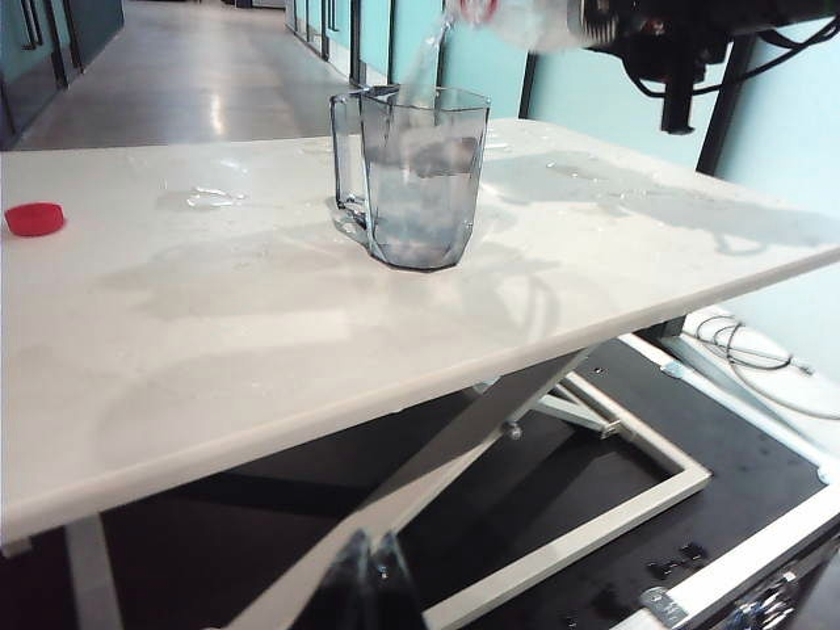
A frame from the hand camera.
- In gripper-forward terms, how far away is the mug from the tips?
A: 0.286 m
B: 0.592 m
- A
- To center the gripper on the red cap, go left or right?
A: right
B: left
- B
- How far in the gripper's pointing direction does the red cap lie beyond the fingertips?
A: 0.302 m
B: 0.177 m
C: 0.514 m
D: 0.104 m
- A
